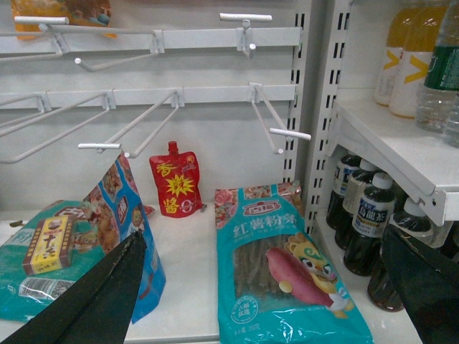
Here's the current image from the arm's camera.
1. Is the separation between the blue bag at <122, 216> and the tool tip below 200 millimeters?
nope
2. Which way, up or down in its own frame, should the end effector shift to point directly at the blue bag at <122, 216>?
down
